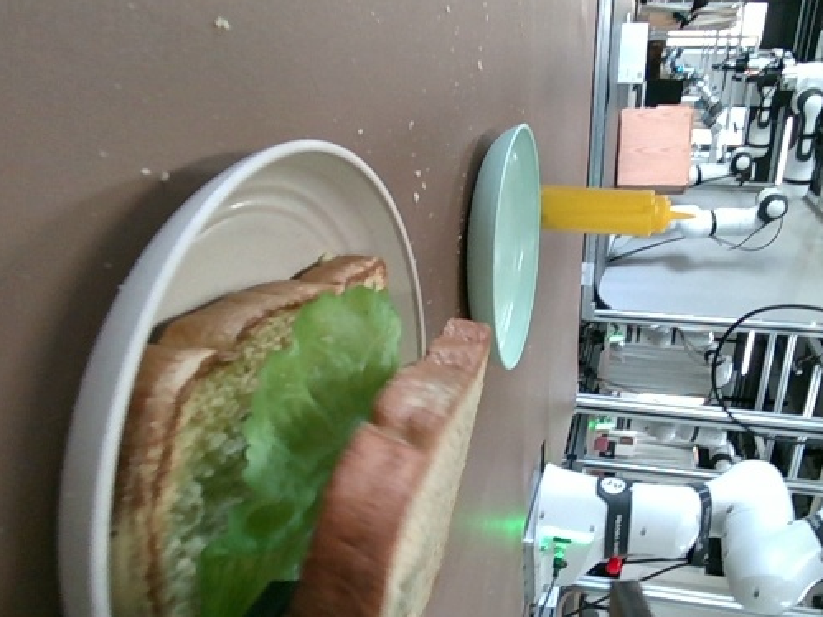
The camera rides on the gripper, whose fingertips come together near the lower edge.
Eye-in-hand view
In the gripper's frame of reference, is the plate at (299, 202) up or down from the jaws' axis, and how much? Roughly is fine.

11 cm up

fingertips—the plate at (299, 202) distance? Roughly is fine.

14 cm

